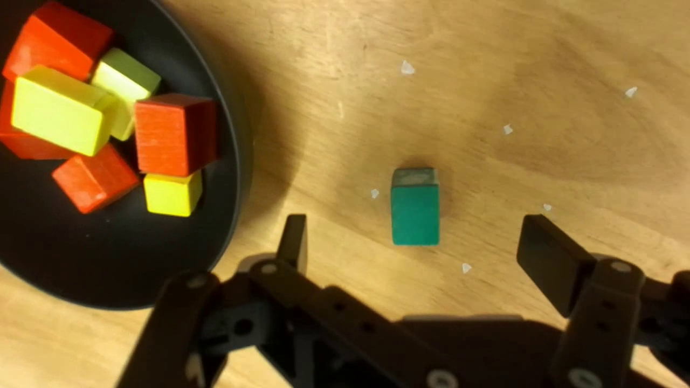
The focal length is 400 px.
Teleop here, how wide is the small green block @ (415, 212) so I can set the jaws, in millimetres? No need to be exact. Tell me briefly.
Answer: In reality, the small green block @ (415, 212) is 24mm wide.
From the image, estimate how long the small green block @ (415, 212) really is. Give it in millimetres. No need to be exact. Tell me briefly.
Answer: Tip to tip, the small green block @ (415, 212) measures about 44mm.
